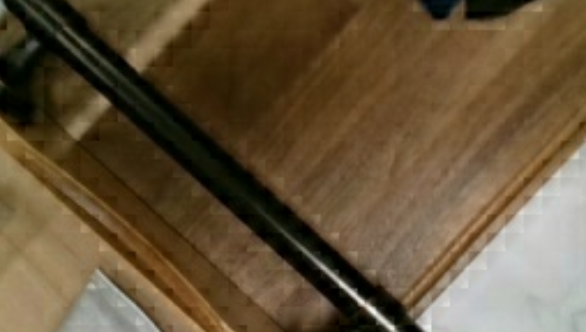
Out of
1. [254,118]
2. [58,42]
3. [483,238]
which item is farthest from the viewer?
[254,118]

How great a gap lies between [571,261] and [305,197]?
0.165 meters

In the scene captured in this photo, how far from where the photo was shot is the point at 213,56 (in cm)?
43.5

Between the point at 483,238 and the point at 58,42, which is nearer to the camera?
the point at 58,42

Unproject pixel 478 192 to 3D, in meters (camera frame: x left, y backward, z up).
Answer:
(-0.108, -0.410, -0.015)

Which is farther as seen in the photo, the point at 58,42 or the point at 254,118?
the point at 254,118

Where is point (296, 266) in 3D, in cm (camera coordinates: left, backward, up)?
(-0.2, -35.4, -5.0)

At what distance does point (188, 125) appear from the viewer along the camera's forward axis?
1.195ft

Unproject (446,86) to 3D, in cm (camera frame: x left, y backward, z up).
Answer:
(-9.0, -41.7, 4.7)

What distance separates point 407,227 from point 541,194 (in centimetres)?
8.6

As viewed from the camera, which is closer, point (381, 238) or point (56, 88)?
point (381, 238)

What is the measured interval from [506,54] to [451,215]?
0.100 metres

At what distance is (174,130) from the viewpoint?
36.2 centimetres

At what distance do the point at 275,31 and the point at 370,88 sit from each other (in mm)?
67

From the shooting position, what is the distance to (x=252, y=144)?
1.407ft

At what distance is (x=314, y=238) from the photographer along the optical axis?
35.3 centimetres

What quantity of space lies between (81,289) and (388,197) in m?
0.187

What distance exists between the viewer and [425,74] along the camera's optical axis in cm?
41.9

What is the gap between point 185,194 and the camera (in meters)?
0.433

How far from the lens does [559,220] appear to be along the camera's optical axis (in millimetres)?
423

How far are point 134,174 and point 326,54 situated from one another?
136mm

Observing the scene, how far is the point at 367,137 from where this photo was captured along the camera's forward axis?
0.420m

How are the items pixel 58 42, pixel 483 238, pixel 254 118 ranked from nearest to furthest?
1. pixel 58 42
2. pixel 483 238
3. pixel 254 118
